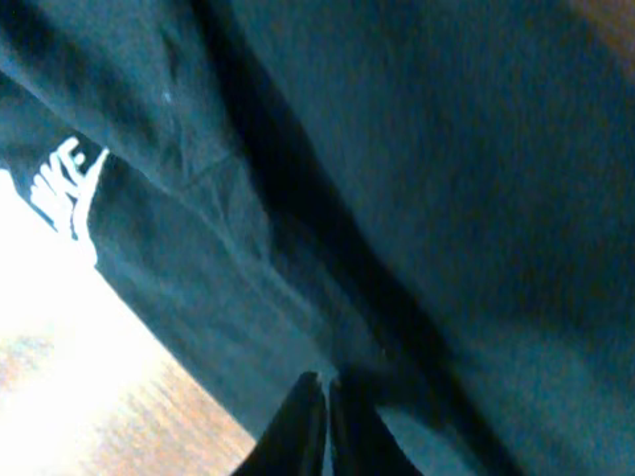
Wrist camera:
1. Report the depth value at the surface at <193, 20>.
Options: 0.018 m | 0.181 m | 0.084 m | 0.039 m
0.084 m
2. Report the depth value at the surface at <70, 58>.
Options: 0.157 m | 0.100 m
0.100 m
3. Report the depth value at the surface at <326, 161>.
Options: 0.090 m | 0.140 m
0.090 m
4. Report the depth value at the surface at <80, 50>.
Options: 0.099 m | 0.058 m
0.099 m
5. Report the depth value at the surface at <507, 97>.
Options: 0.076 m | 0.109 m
0.076 m
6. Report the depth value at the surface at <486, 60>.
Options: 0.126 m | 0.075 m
0.075 m
